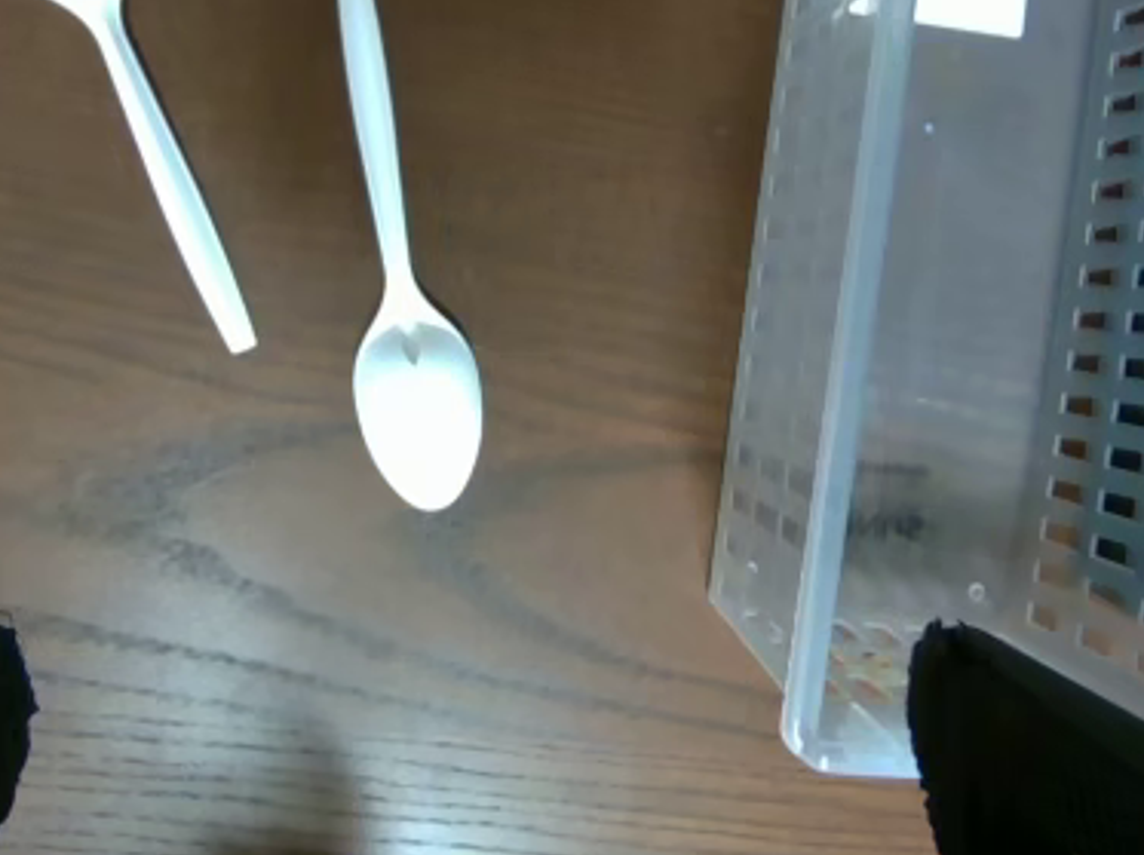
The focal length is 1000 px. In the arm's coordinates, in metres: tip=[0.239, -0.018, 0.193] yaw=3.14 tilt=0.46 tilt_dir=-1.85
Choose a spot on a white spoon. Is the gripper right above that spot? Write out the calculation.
White spoon: at (421, 402)
Where the gripper would land: (365, 428)
Error right in the picture ≈ 0.017 m
Error up in the picture ≈ 0.008 m
Picture right, in the arm's axes = (cos(yaw), sin(yaw)) = (cos(3.14), sin(3.14)) = (-1.000, 0.002)
Picture up, in the arm's axes = (-sin(yaw), cos(yaw)) = (-0.002, -1.000)
Move = error right × picture right + error up × picture up = 0.017 × (-1.000, 0.002) + 0.008 × (-0.002, -1.000) = (-0.017, -0.008) m
Goal = tip + move = (0.239, -0.018) + (-0.017, -0.008) = (0.222, -0.026) m
Length of the move = √((-0.017)² + (-0.008)²) = 0.019 m
Lined up (within 0.02 m)? 0.019 < 0.02, so yes
